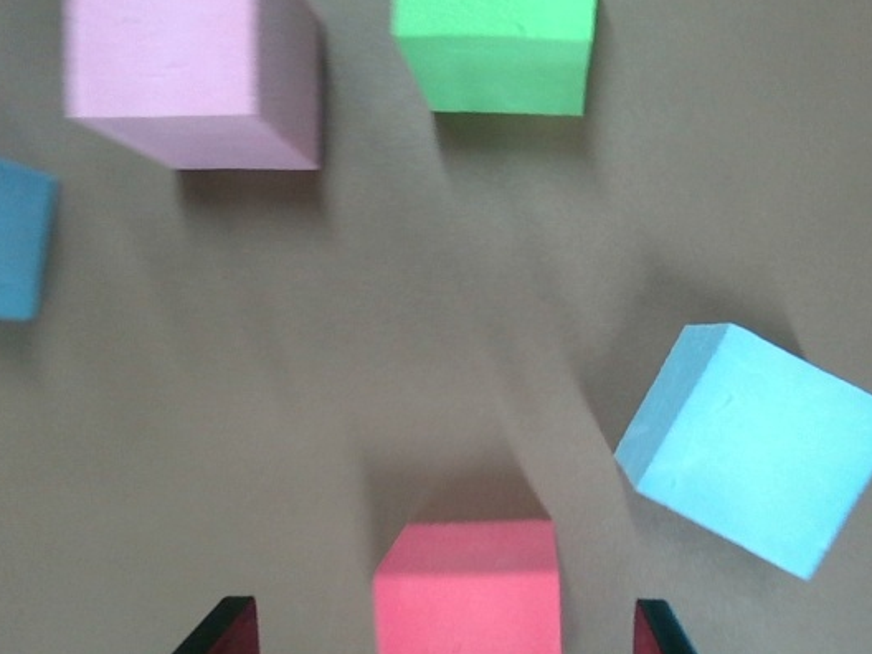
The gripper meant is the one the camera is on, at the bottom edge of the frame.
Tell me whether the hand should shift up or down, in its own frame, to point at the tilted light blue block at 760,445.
up
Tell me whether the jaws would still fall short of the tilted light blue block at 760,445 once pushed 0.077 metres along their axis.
no
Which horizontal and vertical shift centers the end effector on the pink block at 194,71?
0.082 metres to the left; 0.160 metres up
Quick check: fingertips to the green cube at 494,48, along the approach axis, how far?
0.048 metres
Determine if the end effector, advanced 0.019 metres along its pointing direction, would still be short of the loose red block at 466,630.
yes
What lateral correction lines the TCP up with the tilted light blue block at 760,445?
0.094 metres to the right
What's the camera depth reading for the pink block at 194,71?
0.201 metres
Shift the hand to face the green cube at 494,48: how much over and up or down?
0.013 metres to the right; 0.165 metres up
